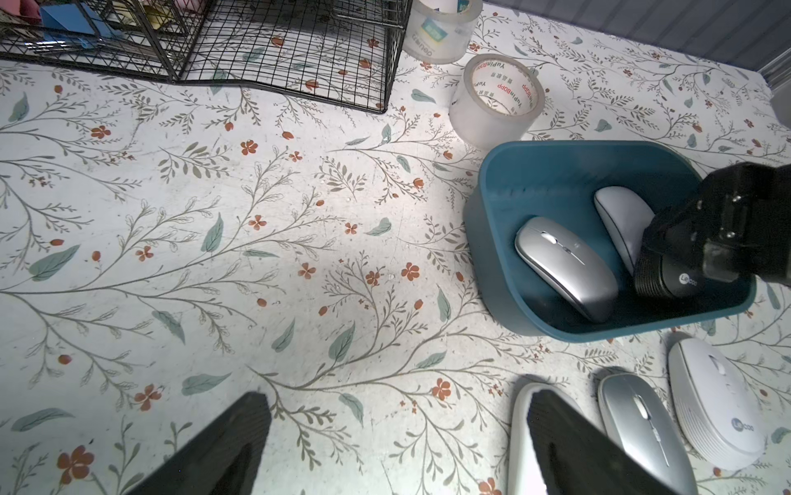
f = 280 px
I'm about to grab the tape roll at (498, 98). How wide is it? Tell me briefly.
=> 8.9 cm, roughly.
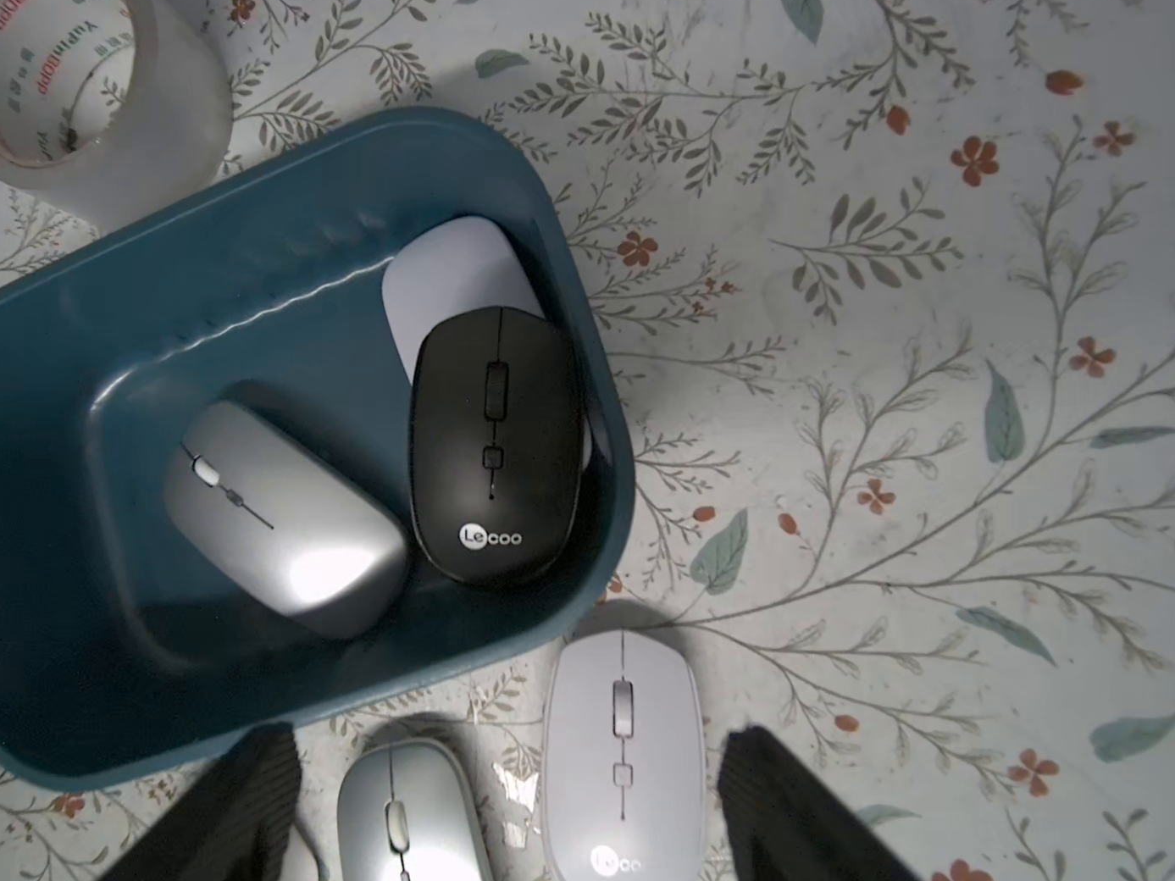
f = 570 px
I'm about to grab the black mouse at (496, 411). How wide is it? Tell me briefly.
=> 5.5 cm, roughly.
